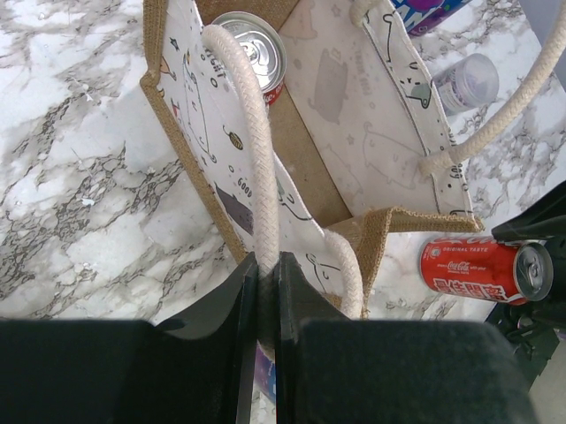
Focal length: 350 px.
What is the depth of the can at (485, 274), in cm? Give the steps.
True span ≈ 6.2 cm
Endpoints: (482, 299), (490, 237)
Span in pixels = √((490 - 482)² + (299 - 237)²) = 63 px
Distance = focal length × true span / span in pixels = 350 × 6.2 / 63 = 34.4 cm
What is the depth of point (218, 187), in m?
0.274
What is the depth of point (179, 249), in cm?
30.3
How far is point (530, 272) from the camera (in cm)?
30.9
